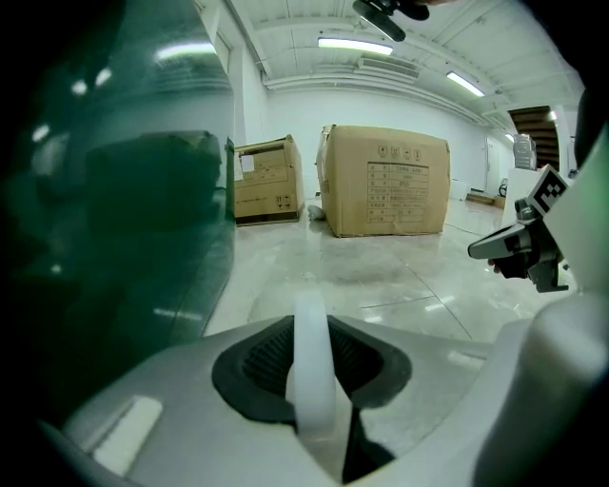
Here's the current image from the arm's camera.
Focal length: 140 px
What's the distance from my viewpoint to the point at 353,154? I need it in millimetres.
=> Roughly 454 mm.
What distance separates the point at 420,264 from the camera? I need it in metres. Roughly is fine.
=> Close to 0.36 m.
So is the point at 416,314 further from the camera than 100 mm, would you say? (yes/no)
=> Yes.
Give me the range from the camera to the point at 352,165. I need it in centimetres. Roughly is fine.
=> The camera is 47 cm from the point at 352,165.
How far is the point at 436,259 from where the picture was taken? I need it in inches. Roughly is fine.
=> Roughly 15 in.
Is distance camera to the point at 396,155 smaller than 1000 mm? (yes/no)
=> Yes.
